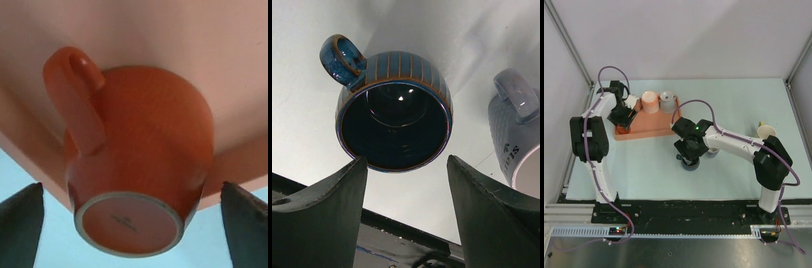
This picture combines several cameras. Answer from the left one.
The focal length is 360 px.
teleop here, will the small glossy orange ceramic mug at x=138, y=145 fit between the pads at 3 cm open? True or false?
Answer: False.
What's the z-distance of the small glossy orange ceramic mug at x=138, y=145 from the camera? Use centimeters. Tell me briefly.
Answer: The camera is separated from the small glossy orange ceramic mug at x=138, y=145 by 12.2 cm.
